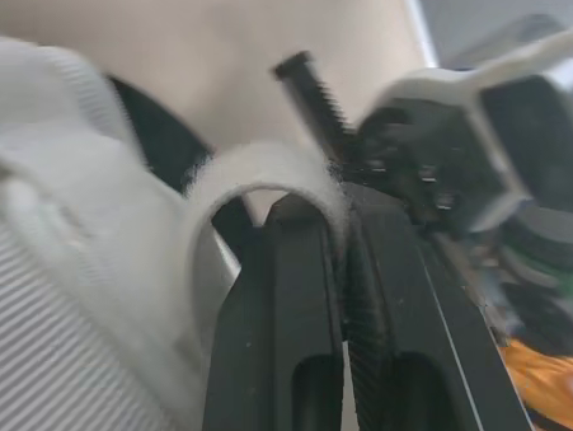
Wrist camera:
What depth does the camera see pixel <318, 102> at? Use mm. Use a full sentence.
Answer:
Pixel <318, 102> is at a depth of 176 mm.
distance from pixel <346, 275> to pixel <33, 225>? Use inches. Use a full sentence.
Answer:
Measured in 3D, the distance from pixel <346, 275> to pixel <33, 225> is 2.0 in.
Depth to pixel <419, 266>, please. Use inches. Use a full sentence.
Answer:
The z-distance from the camera to pixel <419, 266> is 2.7 in.
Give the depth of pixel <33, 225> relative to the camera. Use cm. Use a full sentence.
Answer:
Measured from the camera, pixel <33, 225> is 8.3 cm away.
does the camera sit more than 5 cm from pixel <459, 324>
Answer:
Yes
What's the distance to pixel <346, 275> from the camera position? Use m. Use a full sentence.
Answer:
The range from the camera to pixel <346, 275> is 0.074 m.
